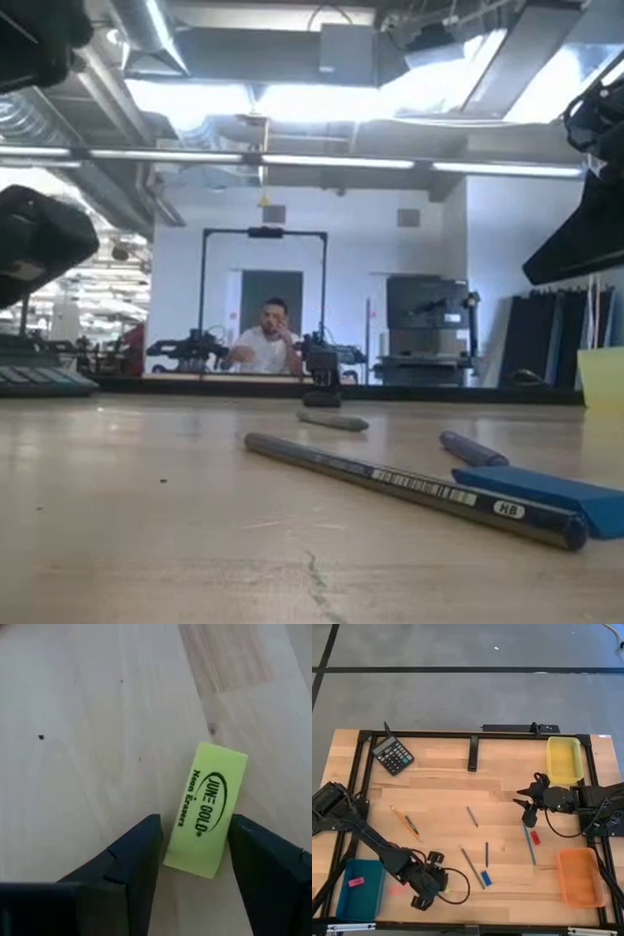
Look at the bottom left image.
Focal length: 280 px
In this image, is the yellow-green eraser at (205,811) narrower than 30 mm? Reply YES or NO. YES
wondering how long the yellow-green eraser at (205,811) is
Use mm. Looks like 48 mm.
The yellow-green eraser at (205,811) — depth in mm? About 104 mm.
